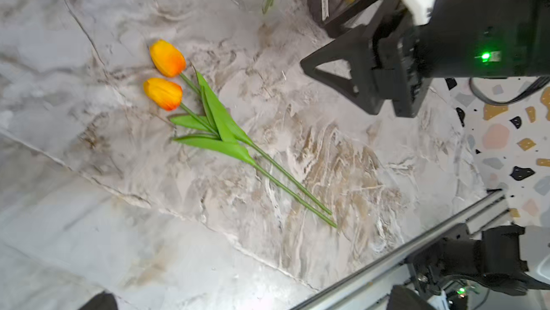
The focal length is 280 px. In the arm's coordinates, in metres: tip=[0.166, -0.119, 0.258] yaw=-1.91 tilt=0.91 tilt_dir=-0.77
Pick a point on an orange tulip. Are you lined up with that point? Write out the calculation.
Orange tulip: at (162, 91)
Going straight down, the gripper lands at: (144, 266)
Offset right in the image ≈ -0.007 m (measured parallel to the ground, though from here the point appears right of the landing spot)
Offset up in the image ≈ 0.178 m
Image right, in the arm's axes = (cos(yaw), sin(yaw)) = (cos(-1.91), sin(-1.91)) = (-0.333, -0.943)
Image up, in the arm's axes = (-sin(yaw), cos(yaw)) = (0.943, -0.333)
Move = offset right × image right + offset up × image up = -0.007 × (-0.333, -0.943) + 0.178 × (0.943, -0.333) = (0.170, -0.053) m
Goal = tip + move = (0.166, -0.119) + (0.170, -0.053) = (0.336, -0.172) m
Distance to move = √(0.170² + (-0.053)²) = 0.178 m
Lined up (within 0.02 m)? 0.178 ≥ 0.02, so no
